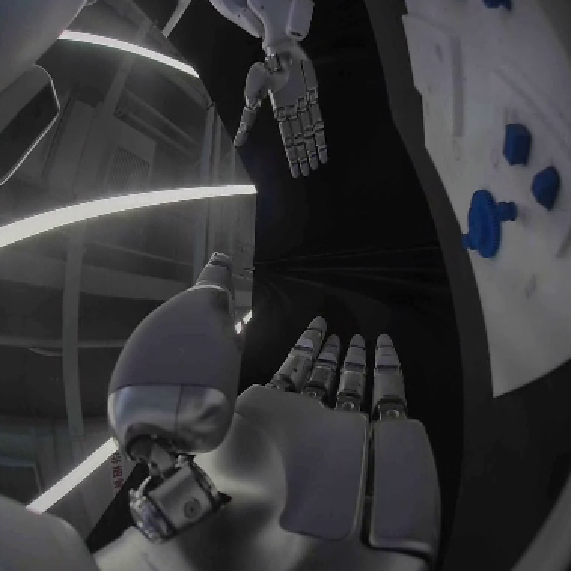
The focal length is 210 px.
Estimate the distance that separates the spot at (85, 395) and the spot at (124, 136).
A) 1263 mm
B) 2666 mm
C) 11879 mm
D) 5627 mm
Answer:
B
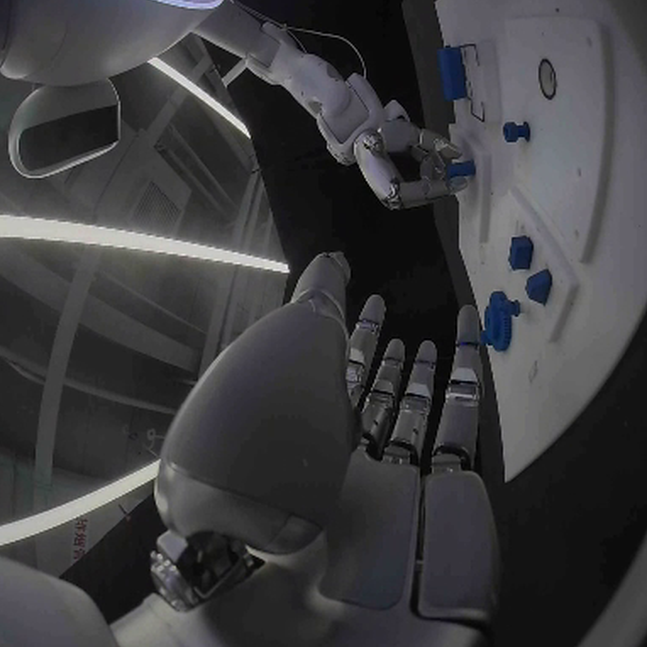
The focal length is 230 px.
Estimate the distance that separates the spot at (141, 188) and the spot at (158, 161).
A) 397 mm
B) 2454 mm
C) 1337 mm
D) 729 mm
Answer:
A
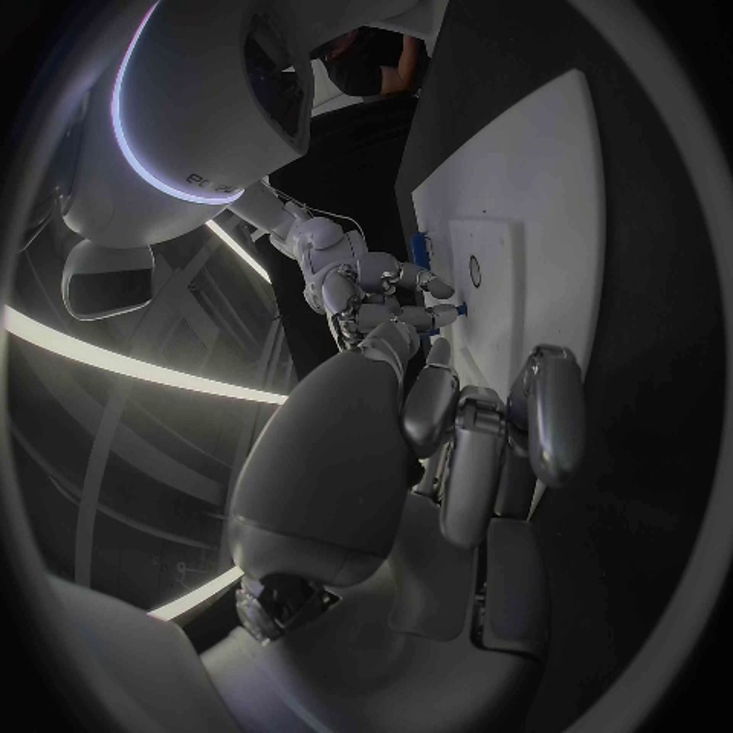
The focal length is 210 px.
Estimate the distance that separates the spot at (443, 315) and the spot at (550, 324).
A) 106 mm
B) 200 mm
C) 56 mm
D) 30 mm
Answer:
A
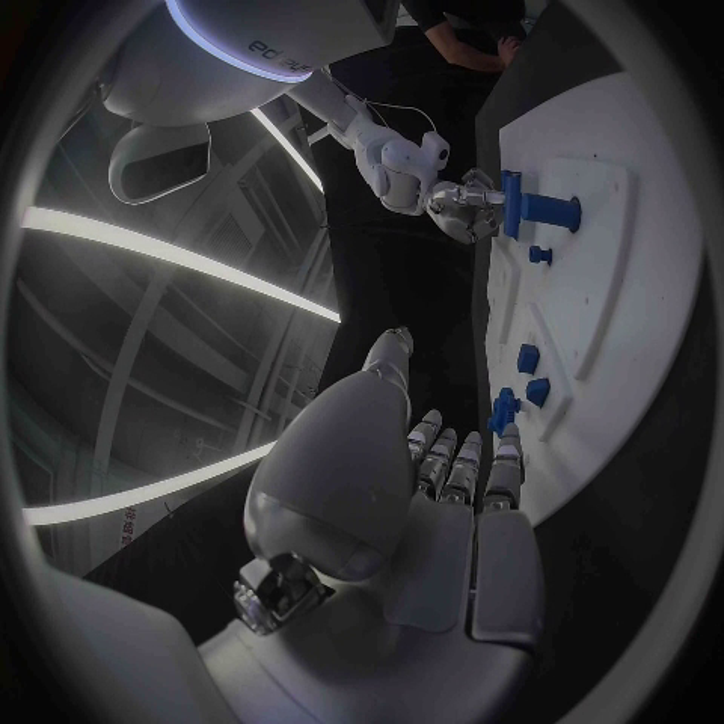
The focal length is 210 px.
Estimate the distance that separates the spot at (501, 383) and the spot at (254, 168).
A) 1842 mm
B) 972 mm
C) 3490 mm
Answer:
C
